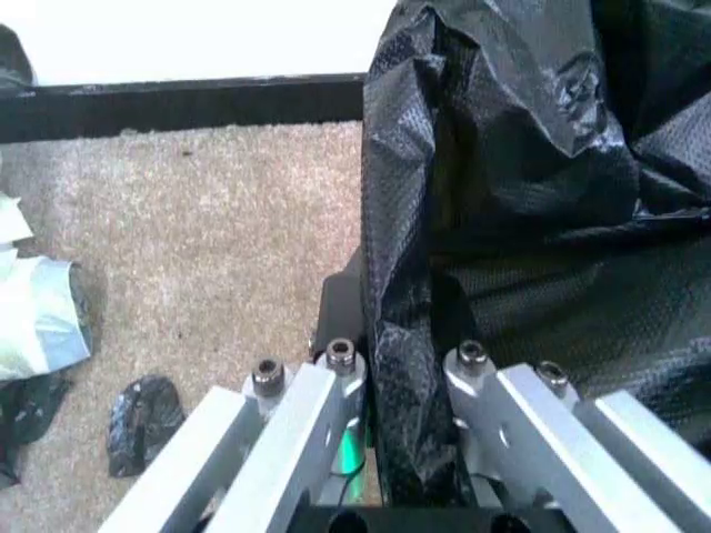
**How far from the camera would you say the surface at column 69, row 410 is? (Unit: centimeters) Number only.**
30.7

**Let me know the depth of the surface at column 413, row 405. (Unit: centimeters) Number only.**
8.8

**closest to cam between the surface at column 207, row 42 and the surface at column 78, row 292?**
surface at column 78, row 292

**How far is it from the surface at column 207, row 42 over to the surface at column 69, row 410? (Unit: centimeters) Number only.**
30.1

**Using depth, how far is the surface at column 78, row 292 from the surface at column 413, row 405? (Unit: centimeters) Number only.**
35.1

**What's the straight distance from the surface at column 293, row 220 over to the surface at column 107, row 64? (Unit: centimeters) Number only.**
23.8

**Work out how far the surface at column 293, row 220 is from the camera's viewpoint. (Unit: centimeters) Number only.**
40.9

